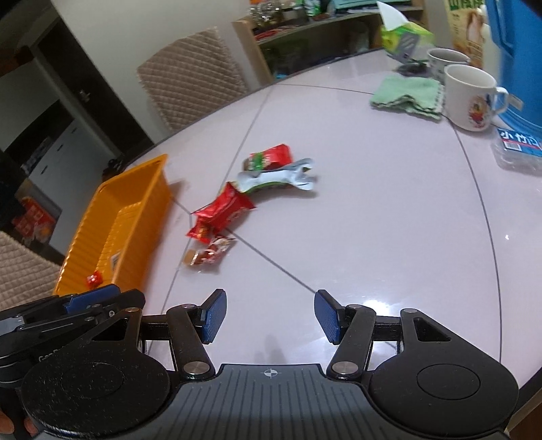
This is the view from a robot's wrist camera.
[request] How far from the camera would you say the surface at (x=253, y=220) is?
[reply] roughly 328mm
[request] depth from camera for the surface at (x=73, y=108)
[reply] roughly 2039mm
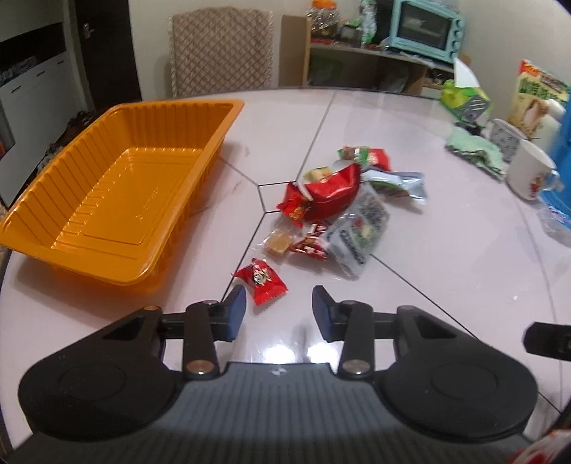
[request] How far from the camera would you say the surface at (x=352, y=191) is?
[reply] roughly 249mm
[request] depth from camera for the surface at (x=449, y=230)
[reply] roughly 265mm
